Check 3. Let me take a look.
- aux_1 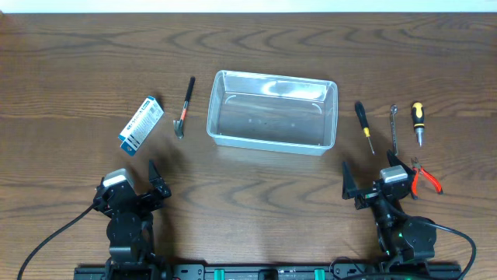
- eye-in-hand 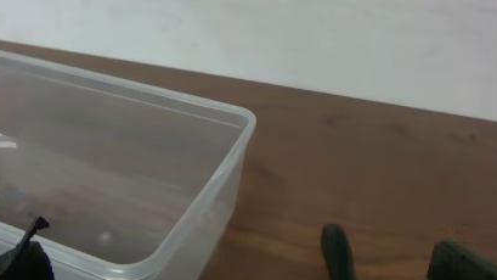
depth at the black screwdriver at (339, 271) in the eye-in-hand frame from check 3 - 30.3 centimeters
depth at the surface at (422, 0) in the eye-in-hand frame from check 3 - 51.9 centimeters
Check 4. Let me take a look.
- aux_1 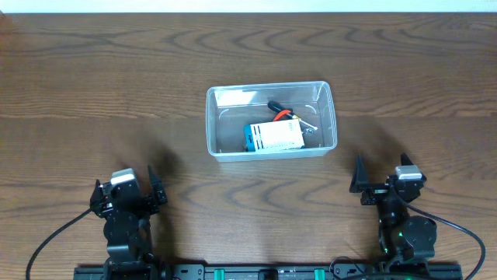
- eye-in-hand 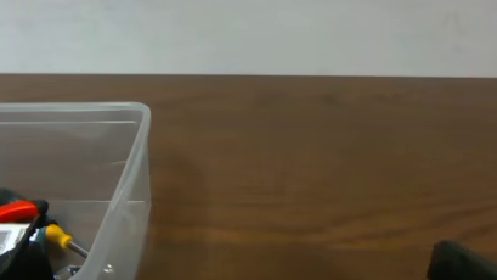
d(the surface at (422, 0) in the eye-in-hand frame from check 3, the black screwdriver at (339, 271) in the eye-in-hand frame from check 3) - 38.9 centimeters
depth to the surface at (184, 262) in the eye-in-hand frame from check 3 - 23.4 centimeters
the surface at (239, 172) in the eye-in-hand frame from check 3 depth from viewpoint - 29.7 centimeters
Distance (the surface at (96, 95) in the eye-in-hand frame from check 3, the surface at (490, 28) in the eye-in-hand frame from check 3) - 49.6 centimeters
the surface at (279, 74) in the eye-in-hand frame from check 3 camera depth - 61.5 centimeters
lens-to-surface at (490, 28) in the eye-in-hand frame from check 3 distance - 51.9 centimeters
